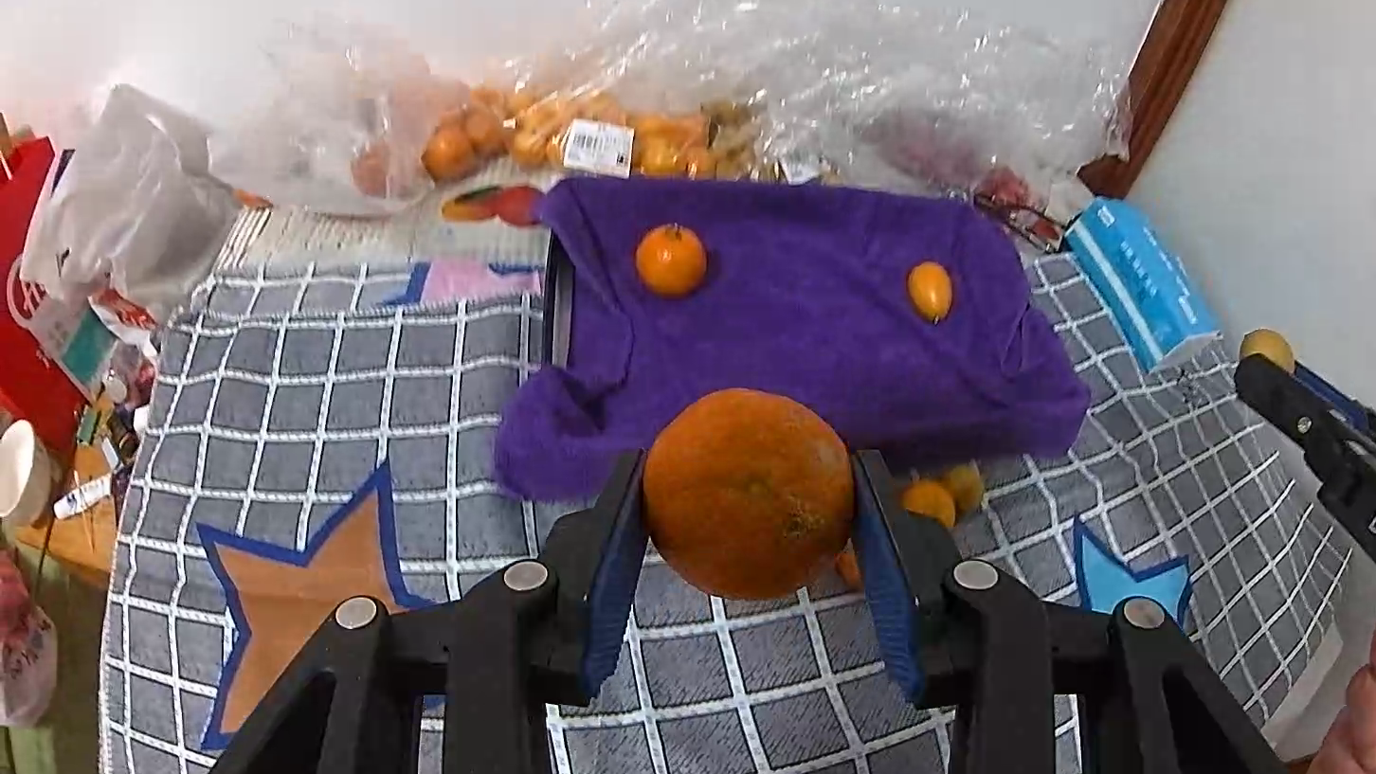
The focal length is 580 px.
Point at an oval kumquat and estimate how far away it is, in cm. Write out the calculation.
Location: (928, 291)
Endpoints: (930, 261), (930, 322)
Apparent span = 322 − 261 = 61 px
Actual span ≈ 4.2 cm
Distance from the camera = focal length × actual span / apparent span = 580 × 4.2 / 61 = 39.9 cm
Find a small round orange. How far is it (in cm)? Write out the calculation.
Location: (672, 260)
Endpoints: (635, 261), (707, 261)
Apparent span = 707 − 635 = 72 px
Actual span ≈ 4.4 cm
Distance from the camera = focal length × actual span / apparent span = 580 × 4.4 / 72 = 35.4 cm
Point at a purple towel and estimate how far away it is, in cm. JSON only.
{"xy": [815, 322], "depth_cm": 37.2}
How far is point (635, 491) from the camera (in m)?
0.101
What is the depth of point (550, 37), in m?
0.389
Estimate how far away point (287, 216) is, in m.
0.344
